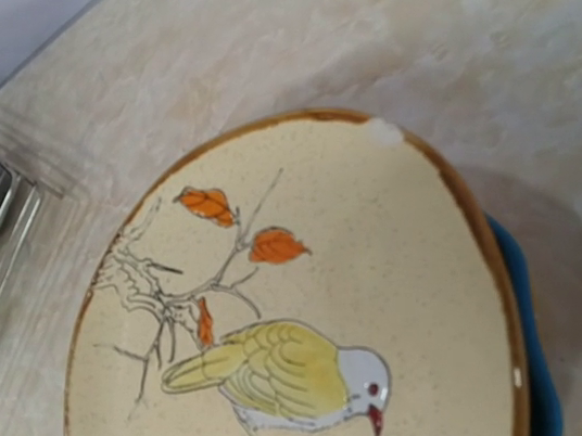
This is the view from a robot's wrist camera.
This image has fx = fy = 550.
Prompt: Estimate how far from the lens the point at (156, 234) is.
Response: 23.7 cm

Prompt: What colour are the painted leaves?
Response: The painted leaves are orange.

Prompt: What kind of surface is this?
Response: A beige, marbled surface.

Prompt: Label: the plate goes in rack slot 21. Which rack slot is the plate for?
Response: Slot 21.

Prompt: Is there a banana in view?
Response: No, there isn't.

